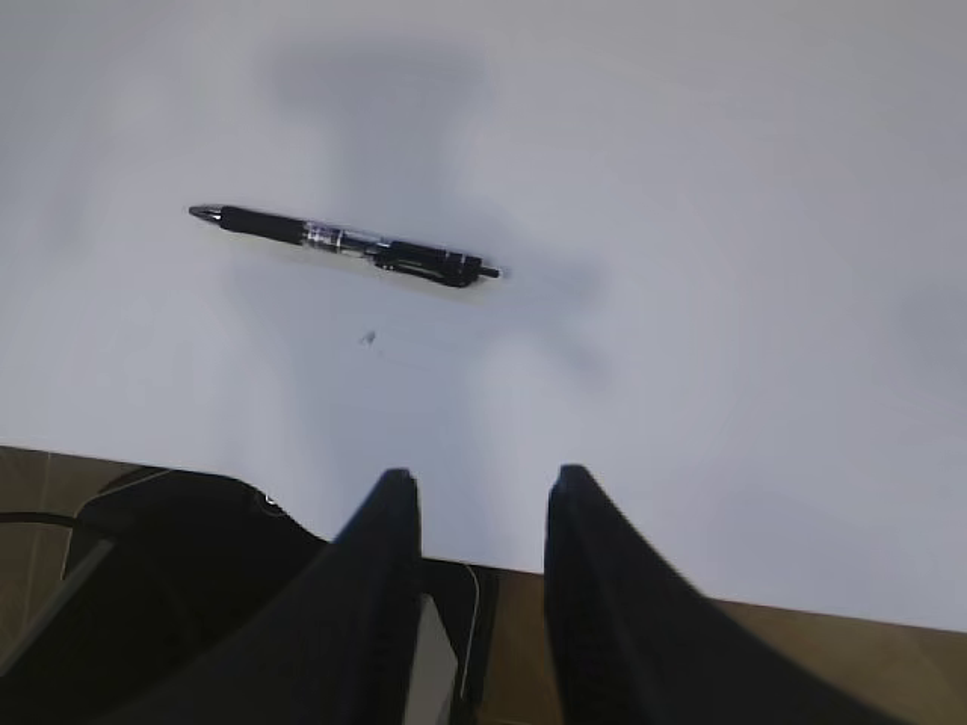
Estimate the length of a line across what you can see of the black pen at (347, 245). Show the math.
Physical span ≈ 14.6 cm
Edges: (189, 210), (494, 278)
Span in pixels = √((494 - 189)² + (278 - 210)²) = 312 px
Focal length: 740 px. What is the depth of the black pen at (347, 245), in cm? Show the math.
Distance from the camera = focal length × physical span / span in pixels = 740 × 14.6 / 312 = 34.6 cm
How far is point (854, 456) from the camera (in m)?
0.340
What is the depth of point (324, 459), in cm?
34.5
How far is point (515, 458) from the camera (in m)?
0.343
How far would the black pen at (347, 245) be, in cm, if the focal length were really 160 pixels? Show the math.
Distance from the camera = focal length × physical span / span in pixels = 160 × 14.6 / 312 = 7.5 cm
